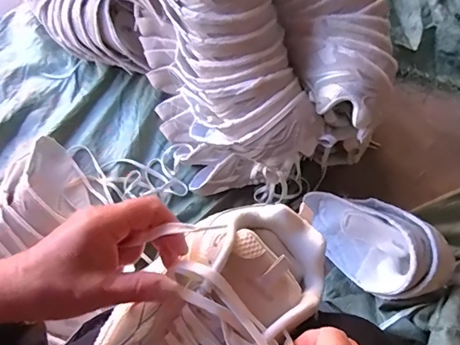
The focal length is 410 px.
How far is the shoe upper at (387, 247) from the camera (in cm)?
71.5
